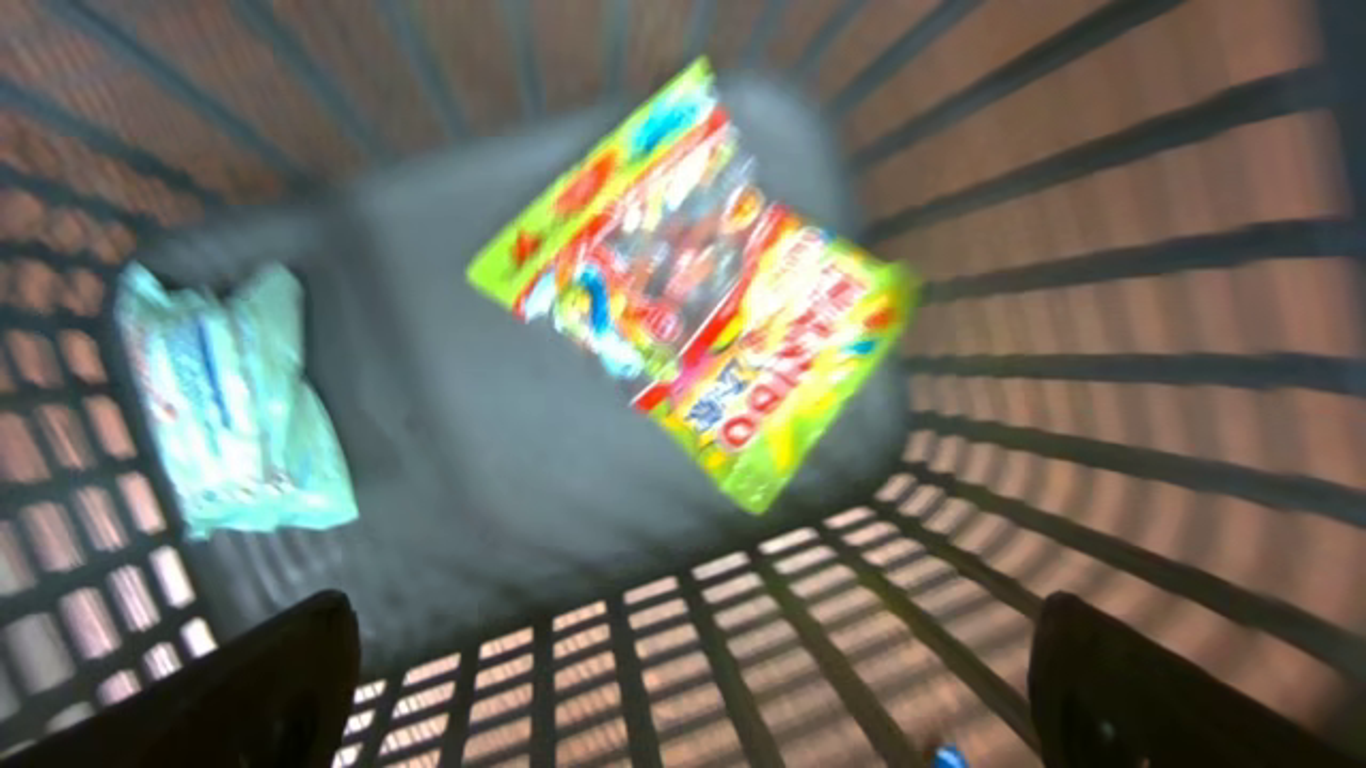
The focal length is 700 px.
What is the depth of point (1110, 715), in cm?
7.7
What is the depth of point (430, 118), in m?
0.289
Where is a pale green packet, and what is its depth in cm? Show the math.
Pixel: (244, 436)
Edge pixels: (205, 293), (266, 530)
Apparent size = sqrt((266 - 205)**2 + (530 - 293)**2) = 245 px
True size ~ 10.7 cm
Distance from the camera = focal length * true size / apparent size = 700 * 10.7 / 245 = 30.6 cm
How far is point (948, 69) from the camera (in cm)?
25.8
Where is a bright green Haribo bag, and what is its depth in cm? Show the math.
Pixel: (737, 316)
Edge pixels: (581, 164), (833, 416)
Apparent size = sqrt((833 - 581)**2 + (416 - 164)**2) = 356 px
True size ~ 18.1 cm
Distance from the camera = focal length * true size / apparent size = 700 * 18.1 / 356 = 35.6 cm
